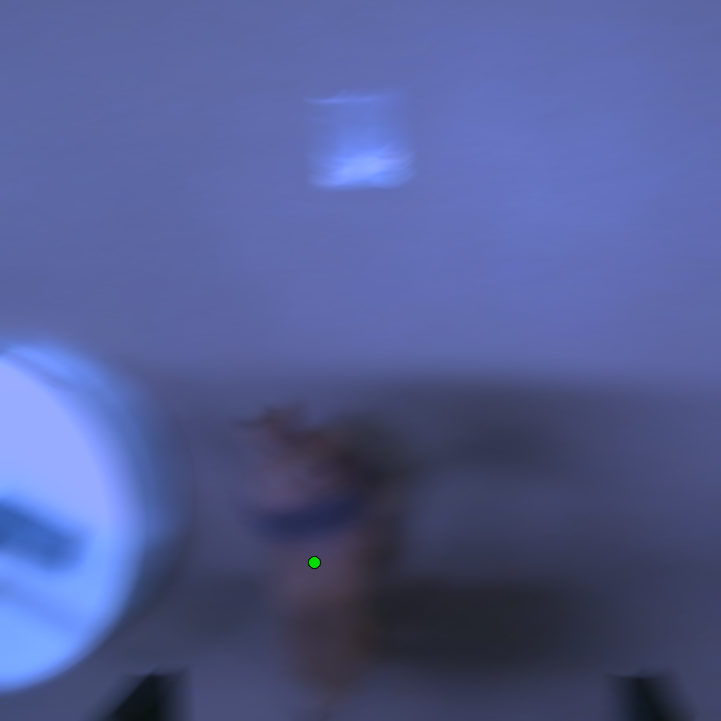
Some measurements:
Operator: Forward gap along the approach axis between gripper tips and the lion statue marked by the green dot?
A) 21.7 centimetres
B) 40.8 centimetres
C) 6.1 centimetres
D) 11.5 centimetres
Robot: C
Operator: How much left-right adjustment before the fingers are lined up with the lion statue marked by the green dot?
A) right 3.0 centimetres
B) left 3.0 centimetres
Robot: B
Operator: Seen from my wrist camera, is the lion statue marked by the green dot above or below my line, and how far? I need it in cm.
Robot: up 1.0 centimetres
